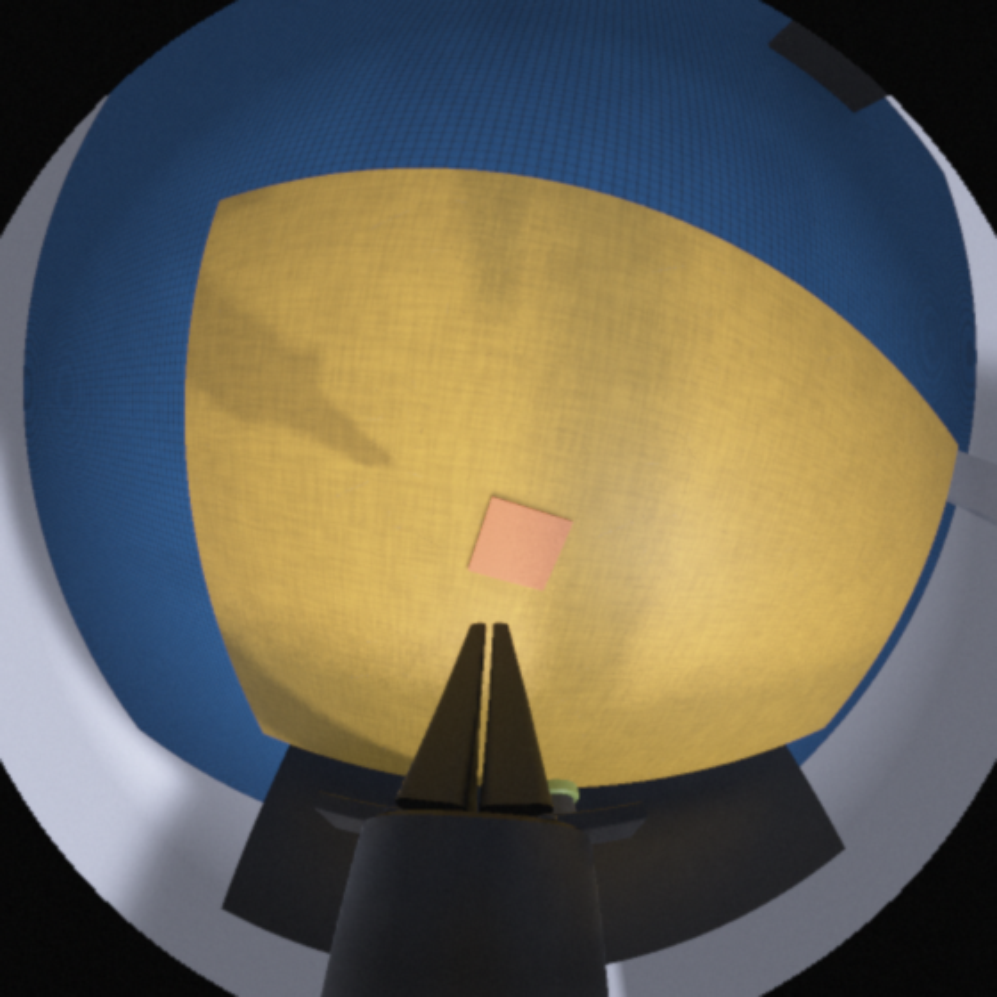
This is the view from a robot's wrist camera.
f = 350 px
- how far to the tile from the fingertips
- 9.9 cm
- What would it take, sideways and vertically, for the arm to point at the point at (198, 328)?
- 24.8 cm to the left / 17.8 cm up
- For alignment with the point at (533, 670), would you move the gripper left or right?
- right
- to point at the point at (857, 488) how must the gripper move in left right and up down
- 39.3 cm to the right / 3.9 cm up
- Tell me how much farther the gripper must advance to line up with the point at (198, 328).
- 9.5 cm
